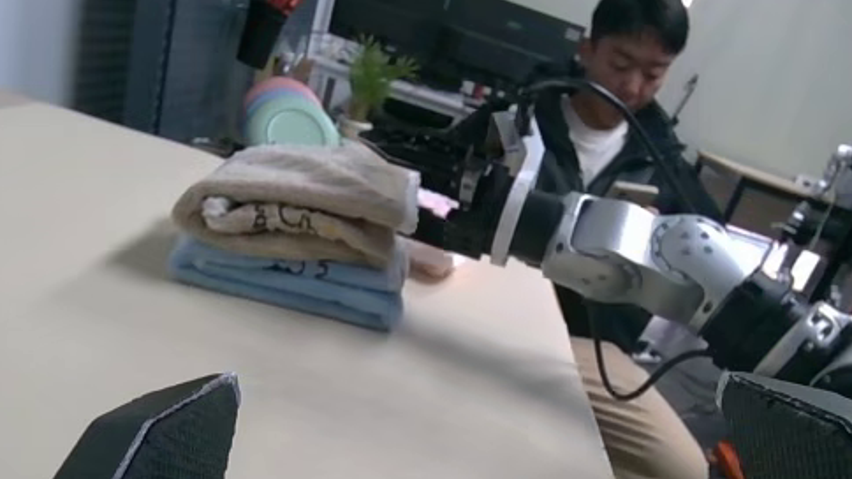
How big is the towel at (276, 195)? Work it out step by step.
Actual size ≈ 14.7 cm
Opposite edges: (191, 187), (415, 210)
Size in the image = √((415 − 191)² + (210 − 187)²) = 225 px
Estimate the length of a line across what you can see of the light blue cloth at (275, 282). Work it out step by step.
Actual size ≈ 15.1 cm
Opposite edges: (176, 279), (401, 288)
Size in the image = √((401 − 176)² + (288 − 279)²) = 225 px
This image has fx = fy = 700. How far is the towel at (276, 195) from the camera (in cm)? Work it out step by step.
Depth = focal length × actual size ÷ size in the image = 700 × 14.7 ÷ 225 = 45.7 cm
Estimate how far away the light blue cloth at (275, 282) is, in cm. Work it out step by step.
Depth = focal length × actual size ÷ size in the image = 700 × 15.1 ÷ 225 = 47.0 cm
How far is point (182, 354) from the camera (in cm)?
37.6
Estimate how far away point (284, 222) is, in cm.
45.6
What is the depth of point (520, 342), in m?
0.53
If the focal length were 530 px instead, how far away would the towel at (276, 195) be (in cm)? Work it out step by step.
Depth = focal length × actual size ÷ size in the image = 530 × 14.7 ÷ 225 = 34.6 cm
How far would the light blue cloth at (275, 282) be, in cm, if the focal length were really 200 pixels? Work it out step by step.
Depth = focal length × actual size ÷ size in the image = 200 × 15.1 ÷ 225 = 13.4 cm
